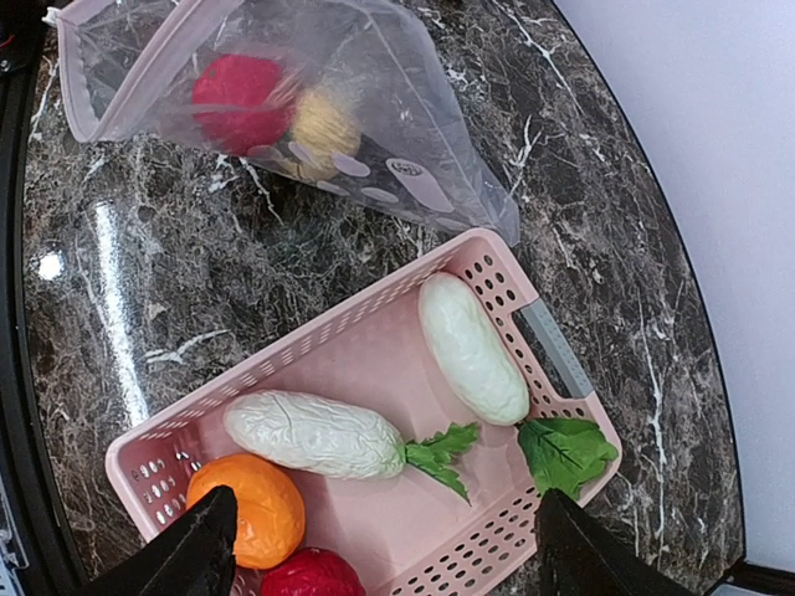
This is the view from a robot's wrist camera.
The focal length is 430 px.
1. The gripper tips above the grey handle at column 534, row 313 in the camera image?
no
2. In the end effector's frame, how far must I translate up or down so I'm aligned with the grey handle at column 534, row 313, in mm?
42 down
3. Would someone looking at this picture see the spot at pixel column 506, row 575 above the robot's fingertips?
no
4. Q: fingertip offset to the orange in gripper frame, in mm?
72 left, 136 down, 91 forward
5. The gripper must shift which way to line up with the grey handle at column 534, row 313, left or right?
right
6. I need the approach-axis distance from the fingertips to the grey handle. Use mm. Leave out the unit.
186
